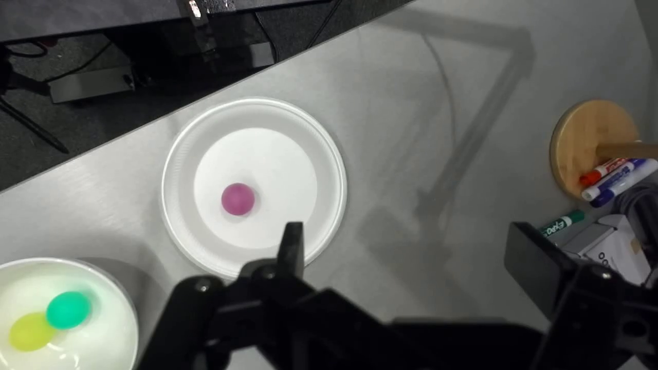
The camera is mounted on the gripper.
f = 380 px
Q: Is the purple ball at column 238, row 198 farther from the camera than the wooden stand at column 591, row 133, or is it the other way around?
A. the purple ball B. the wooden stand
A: B
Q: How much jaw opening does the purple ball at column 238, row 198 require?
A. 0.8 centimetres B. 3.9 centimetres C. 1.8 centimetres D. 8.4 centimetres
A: B
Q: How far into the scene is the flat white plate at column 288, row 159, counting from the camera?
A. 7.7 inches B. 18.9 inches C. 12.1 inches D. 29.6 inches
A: B
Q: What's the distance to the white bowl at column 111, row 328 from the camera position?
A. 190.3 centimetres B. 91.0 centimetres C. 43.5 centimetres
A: C
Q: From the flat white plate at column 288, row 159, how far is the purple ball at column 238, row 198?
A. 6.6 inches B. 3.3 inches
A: B
